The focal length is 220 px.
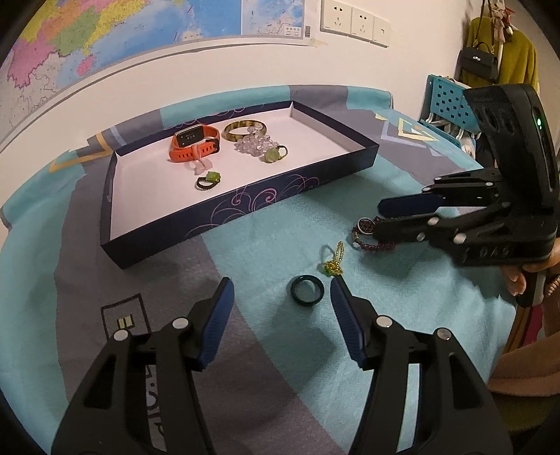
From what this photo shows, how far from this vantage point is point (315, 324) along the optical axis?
12.4 centimetres

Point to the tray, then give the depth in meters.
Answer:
(245, 207), 0.177 meters

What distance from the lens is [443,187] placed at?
146 mm

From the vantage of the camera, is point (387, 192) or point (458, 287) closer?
point (458, 287)

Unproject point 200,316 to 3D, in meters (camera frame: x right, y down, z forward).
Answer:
(-0.034, 0.039, 0.081)

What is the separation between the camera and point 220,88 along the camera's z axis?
1.059 ft

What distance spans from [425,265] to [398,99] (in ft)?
2.259

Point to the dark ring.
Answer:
(307, 288)

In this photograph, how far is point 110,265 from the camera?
138mm

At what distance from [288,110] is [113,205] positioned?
0.305 meters

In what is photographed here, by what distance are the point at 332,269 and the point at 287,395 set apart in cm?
8.8

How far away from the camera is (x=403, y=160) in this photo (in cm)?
27.3

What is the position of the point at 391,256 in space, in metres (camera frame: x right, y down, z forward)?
(0.091, 0.025, 0.160)

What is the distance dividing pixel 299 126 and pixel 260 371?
32.3 cm

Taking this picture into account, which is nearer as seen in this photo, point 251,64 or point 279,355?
point 279,355

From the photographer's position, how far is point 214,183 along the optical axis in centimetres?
20.6

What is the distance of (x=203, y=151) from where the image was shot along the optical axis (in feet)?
0.779

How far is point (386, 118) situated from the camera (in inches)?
15.88
